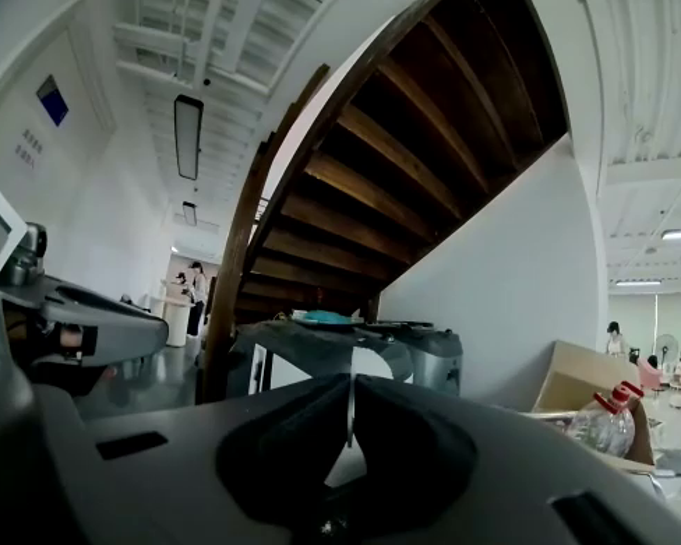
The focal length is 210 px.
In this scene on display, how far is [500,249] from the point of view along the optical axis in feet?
3.96

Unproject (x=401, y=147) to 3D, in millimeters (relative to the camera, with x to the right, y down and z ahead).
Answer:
(315, -669, 997)

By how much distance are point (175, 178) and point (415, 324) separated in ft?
11.72

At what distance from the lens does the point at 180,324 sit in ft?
10.18

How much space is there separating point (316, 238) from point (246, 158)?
145.3 centimetres

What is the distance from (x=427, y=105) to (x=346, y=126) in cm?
42.0

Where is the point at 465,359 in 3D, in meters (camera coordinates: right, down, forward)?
(0.870, 0.618, 1.269)

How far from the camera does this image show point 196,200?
3.19 meters

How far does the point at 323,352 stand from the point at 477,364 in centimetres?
124.7

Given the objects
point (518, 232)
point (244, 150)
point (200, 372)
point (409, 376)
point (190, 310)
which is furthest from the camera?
point (190, 310)

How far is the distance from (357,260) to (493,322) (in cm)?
109.6

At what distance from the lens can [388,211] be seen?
1.26 metres

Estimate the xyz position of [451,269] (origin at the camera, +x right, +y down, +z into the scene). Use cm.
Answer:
(84.0, -2.7, 146.9)

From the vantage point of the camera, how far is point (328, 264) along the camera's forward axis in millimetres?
1562

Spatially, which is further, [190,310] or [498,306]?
[190,310]

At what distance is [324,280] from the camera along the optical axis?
1760mm

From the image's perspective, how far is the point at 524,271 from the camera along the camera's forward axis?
3.518 ft

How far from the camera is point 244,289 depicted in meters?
1.60

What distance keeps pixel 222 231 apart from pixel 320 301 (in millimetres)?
3825

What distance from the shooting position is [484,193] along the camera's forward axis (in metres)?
1.25

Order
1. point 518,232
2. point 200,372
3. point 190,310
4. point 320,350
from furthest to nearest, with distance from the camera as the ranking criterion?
point 190,310
point 200,372
point 518,232
point 320,350

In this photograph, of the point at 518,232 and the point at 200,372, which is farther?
the point at 200,372
